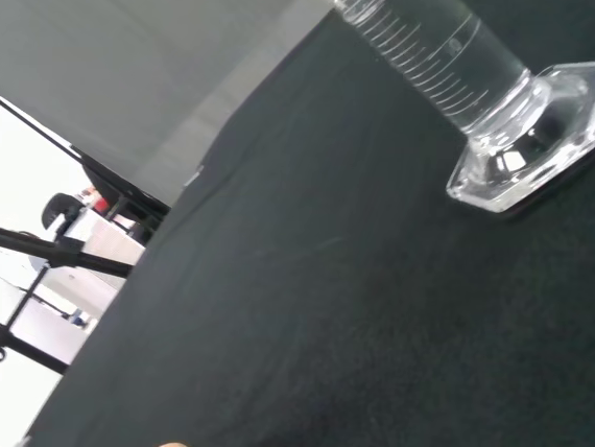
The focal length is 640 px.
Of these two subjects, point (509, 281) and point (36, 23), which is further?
point (36, 23)

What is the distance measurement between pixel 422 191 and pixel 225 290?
0.173 meters

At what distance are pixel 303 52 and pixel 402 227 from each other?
59.1cm

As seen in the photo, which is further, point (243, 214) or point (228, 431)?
point (243, 214)

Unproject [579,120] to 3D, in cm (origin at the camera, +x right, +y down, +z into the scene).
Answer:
(8.3, -3.0, 19.0)

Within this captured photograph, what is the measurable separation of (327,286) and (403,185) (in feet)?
0.182

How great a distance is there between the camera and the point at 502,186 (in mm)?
201

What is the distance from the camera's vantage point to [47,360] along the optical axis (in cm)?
109.0

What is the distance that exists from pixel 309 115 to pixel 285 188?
0.115 meters

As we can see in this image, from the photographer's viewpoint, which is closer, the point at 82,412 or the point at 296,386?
the point at 296,386

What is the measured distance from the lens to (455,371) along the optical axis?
17.0cm

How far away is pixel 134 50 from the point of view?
191.3 cm

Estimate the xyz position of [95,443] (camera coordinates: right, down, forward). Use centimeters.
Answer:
(-12.8, 14.0, 40.6)

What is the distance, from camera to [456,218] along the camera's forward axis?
223 mm

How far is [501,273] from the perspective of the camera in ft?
0.599

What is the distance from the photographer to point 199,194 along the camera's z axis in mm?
727

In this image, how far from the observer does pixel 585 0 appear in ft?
0.840

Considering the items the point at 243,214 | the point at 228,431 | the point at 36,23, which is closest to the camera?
the point at 228,431

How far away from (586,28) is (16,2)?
1.991m

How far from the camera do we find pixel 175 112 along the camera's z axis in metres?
2.043

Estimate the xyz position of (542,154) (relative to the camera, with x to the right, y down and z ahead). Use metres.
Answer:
(0.073, -0.021, 0.194)

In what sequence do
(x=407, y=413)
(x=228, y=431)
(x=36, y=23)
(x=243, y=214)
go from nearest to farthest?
(x=407, y=413) → (x=228, y=431) → (x=243, y=214) → (x=36, y=23)

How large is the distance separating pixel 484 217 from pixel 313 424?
0.088m
